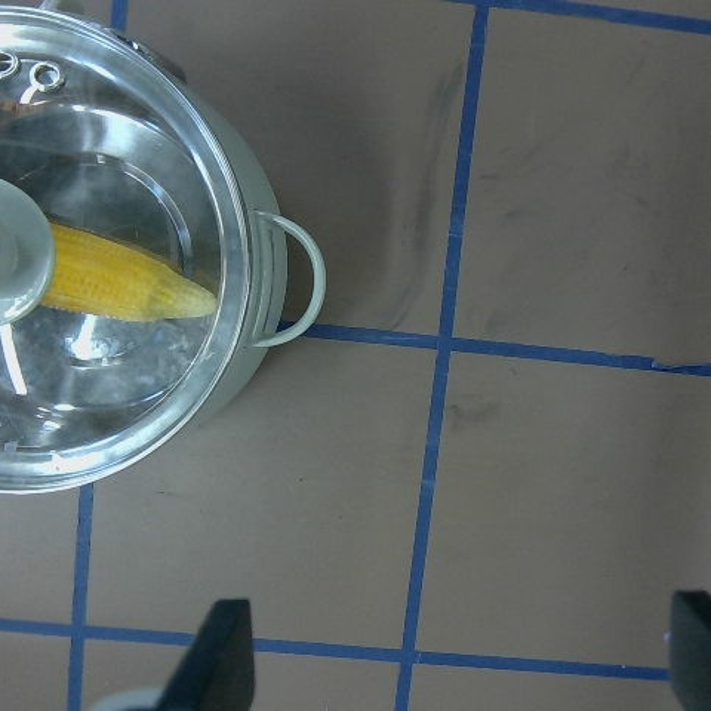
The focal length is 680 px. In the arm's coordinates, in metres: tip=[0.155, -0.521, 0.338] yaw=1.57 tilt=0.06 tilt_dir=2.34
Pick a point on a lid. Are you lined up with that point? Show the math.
Lid: pixel (89, 385)
Spot straight below the gripper: (405, 411)
Offset right in the image ≈ -0.192 m
Offset up in the image ≈ 0.031 m
Image right, in the arm's axes = (cos(yaw), sin(yaw)) = (cos(1.57), sin(1.57)) = (0.001, 1.000)
Image up, in the arm's axes = (-sin(yaw), cos(yaw)) = (-1.000, 0.001)
Move = offset right × image right + offset up × image up = -0.192 × (0.001, 1.000) + 0.031 × (-1.000, 0.001) = (-0.031, -0.192) m
Goal = tip + move = (0.155, -0.521) + (-0.031, -0.192) = (0.124, -0.713) m
Distance to move = √((-0.031)² + (-0.192)²) = 0.194 m
Lined up (within 0.02 m)? 0.194 ≥ 0.02, so no
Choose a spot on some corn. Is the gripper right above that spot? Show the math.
Corn: pixel (137, 282)
Spot straight below the gripper: (405, 411)
Offset right in the image ≈ -0.155 m
Offset up in the image ≈ 0.091 m
Image right, in the arm's axes = (cos(yaw), sin(yaw)) = (cos(1.57), sin(1.57)) = (0.001, 1.000)
Image up, in the arm's axes = (-sin(yaw), cos(yaw)) = (-1.000, 0.001)
Move = offset right × image right + offset up × image up = -0.155 × (0.001, 1.000) + 0.091 × (-1.000, 0.001) = (-0.091, -0.155) m
Goal = tip + move = (0.155, -0.521) + (-0.091, -0.155) = (0.064, -0.676) m
Distance to move = √((-0.091)² + (-0.155)²) = 0.180 m
Lined up (within 0.02 m)? 0.180 ≥ 0.02, so no
